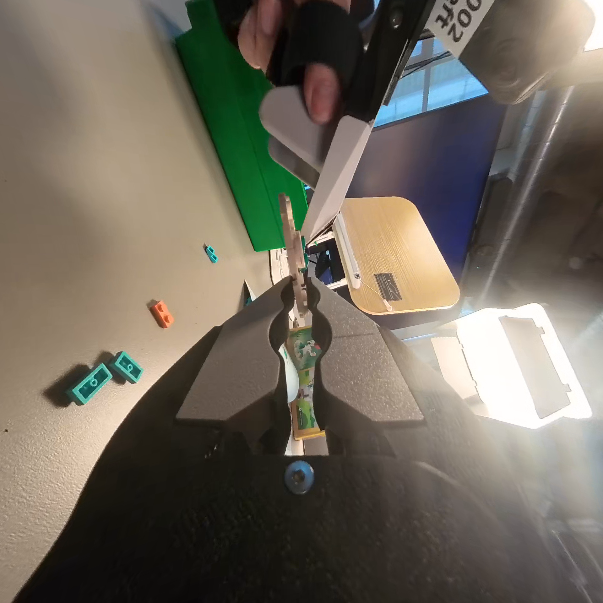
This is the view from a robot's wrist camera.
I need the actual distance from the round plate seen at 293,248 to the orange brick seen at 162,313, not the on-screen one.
10.5 cm

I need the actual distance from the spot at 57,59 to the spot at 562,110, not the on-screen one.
296.2 cm

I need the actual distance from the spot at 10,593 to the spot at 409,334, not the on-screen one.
422.9 cm

